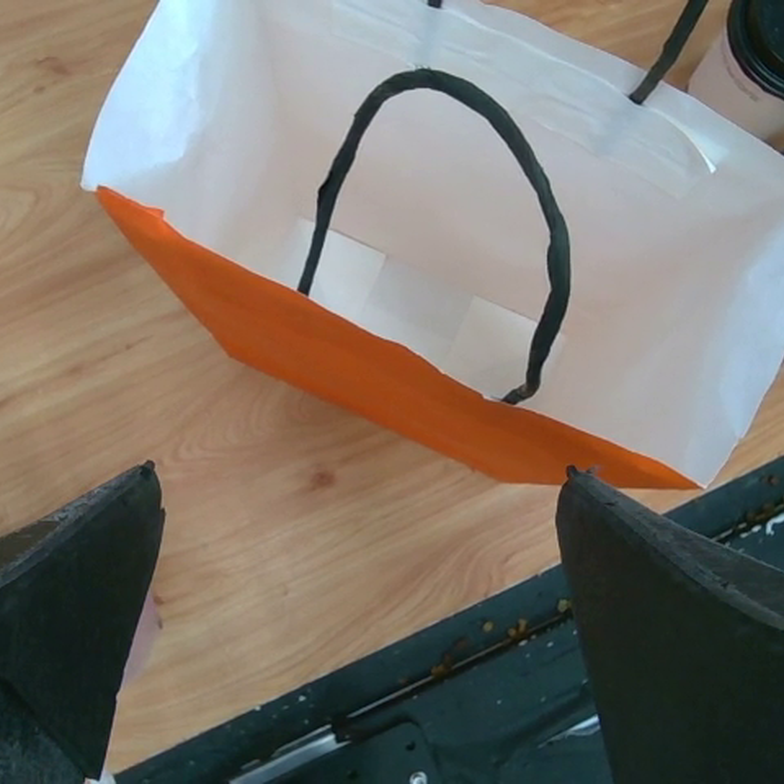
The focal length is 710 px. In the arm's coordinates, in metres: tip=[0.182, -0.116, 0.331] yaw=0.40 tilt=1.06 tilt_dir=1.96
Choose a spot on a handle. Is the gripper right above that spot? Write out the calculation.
Handle: pixel (412, 80)
Where the gripper would land: (347, 506)
Gap right in the picture ~ 0.020 m
Gap up in the picture ~ 0.158 m
Picture right, in the arm's axes = (cos(yaw), sin(yaw)) = (cos(0.40), sin(0.40)) = (0.921, 0.389)
Picture up, in the arm's axes = (-sin(yaw), cos(yaw)) = (-0.389, 0.921)
Move = gap right * picture right + gap up * picture up = 0.020 * (0.921, 0.389) + 0.158 * (-0.389, 0.921) = (-0.043, 0.153) m
Target = tip + move = (0.182, -0.116) + (-0.043, 0.153) = (0.139, 0.037) m
Length of the move = sqrt((-0.043)**2 + 0.153**2) = 0.159 m
Lined up (within 0.02 m)? 0.159 >= 0.02, so no
